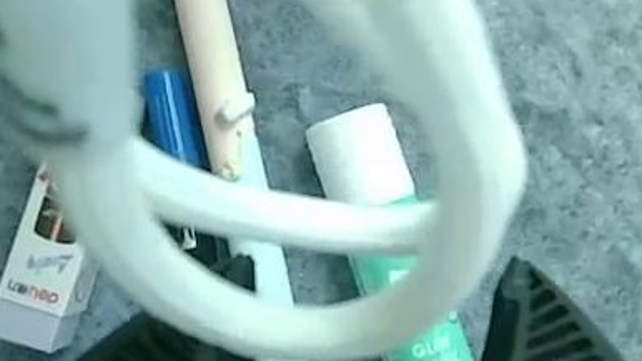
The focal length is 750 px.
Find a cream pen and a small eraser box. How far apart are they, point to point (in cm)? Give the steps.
Cream pen: at (197, 7), depth ≈ 17.5 cm
Small eraser box: at (39, 271), depth ≈ 16.3 cm
Difference in the image plane ≈ 6.8 cm
Depth difference = 17.5 − 16.3 = 1.2 cm
Straight-line distance = √(difference in the image plane² + depth difference²) = √(6.8² + 1.2²) = 6.9 cm
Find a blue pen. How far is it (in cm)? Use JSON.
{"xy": [175, 128], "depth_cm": 17.5}
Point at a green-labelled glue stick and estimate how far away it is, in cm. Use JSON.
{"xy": [423, 355], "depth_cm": 16.2}
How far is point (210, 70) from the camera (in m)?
0.17
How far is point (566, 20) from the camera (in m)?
0.19
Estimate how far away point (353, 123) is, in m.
0.16
